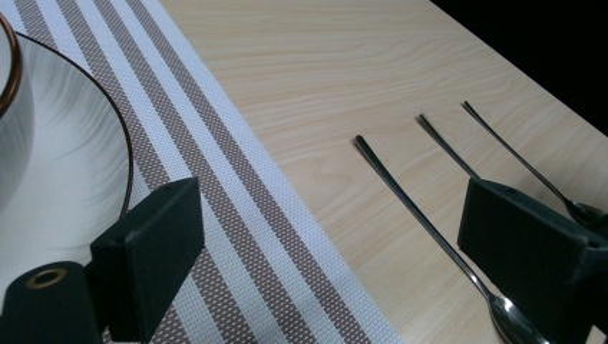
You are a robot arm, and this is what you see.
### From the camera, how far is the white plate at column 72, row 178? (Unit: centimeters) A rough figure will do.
around 13 centimeters

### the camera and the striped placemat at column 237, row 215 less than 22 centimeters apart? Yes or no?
yes

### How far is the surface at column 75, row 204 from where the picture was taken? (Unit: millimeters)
around 129 millimeters

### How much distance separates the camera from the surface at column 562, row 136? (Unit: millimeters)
around 382 millimeters

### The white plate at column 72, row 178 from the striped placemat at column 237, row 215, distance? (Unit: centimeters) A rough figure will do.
around 7 centimeters

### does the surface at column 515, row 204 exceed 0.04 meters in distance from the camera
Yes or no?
yes

